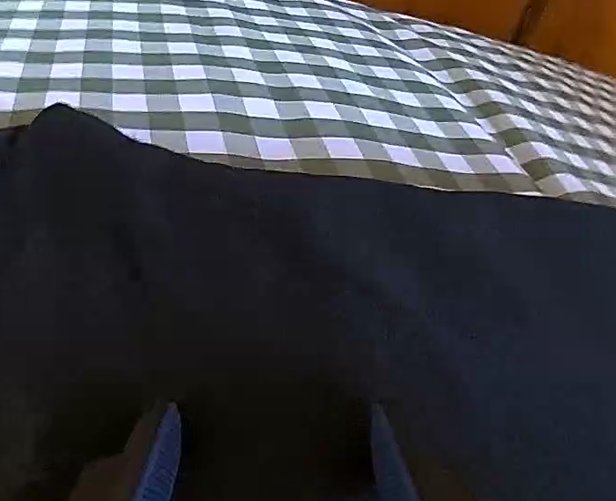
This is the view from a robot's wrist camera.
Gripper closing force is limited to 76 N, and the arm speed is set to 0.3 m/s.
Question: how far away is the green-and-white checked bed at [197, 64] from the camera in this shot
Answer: Approx. 9.8 in.

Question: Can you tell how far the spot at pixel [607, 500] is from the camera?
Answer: Approx. 5.0 in.

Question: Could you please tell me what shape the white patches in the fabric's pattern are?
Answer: Roughly square.

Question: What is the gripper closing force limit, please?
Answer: 76 N.

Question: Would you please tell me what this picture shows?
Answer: It shows a close view of a dark cloth lying over a green-and-white checked fabric, with two gripper fingertips at the bottom.

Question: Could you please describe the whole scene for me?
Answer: A dark, nearly black piece of cloth lies across the lower part of the view, on top of a green-and-white checked fabric. A brown, wood-like surface shows at the top right. The tips of two gripper fingers are visible at the bottom edge.

